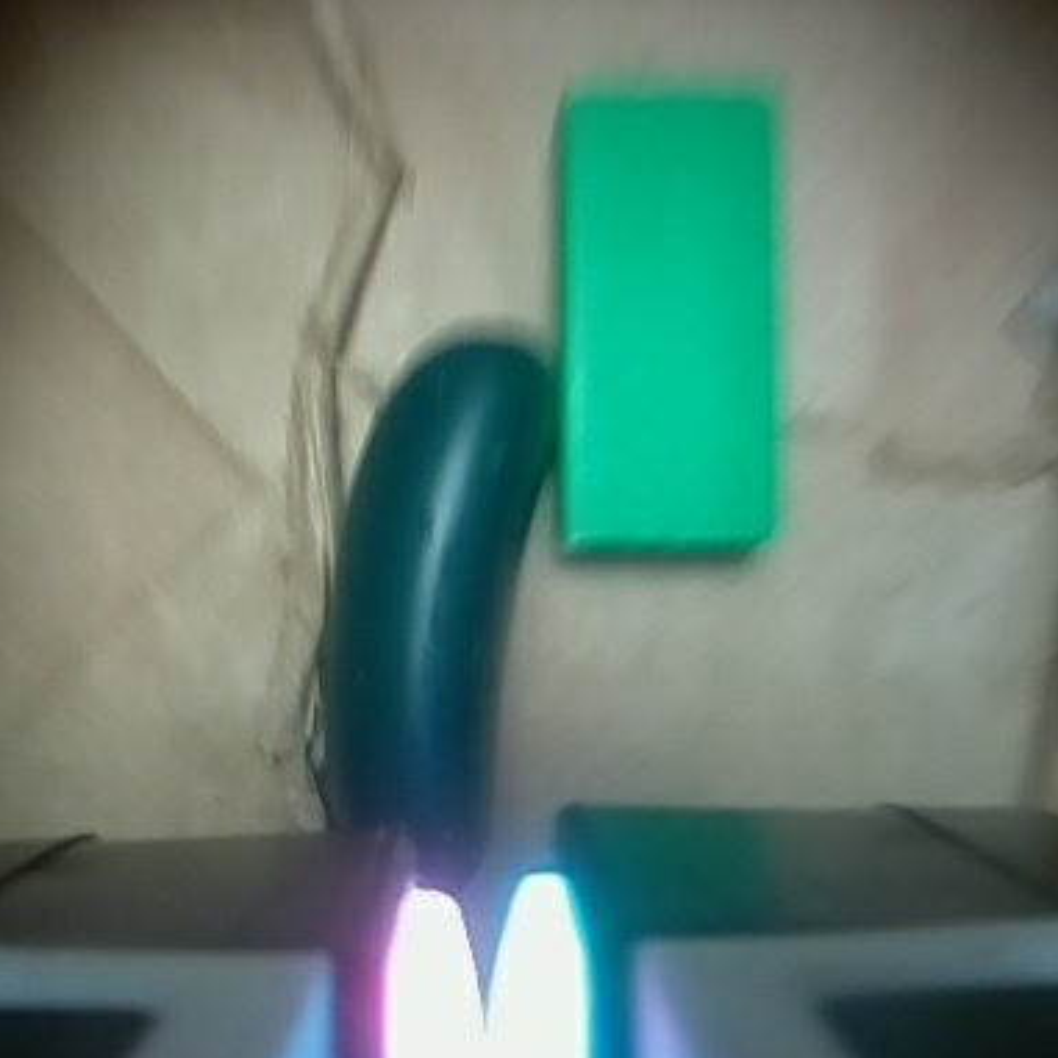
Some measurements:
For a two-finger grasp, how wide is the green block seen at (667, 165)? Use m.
0.028m.
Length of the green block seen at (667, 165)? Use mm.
62mm.
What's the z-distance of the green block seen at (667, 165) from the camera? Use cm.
12.0cm.
